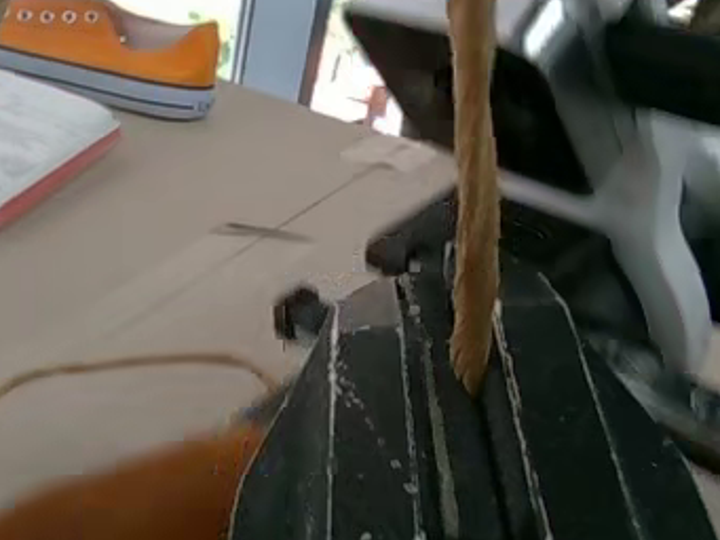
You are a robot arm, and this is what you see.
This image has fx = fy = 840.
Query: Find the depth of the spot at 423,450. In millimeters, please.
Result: 64 millimeters
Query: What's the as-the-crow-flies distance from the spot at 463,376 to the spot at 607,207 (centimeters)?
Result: 11.1 centimeters
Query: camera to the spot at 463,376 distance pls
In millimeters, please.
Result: 71 millimeters
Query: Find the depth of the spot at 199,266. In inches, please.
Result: 18.0 inches
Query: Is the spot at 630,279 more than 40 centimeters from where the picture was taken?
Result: no
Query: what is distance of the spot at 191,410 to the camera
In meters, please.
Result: 0.340 meters
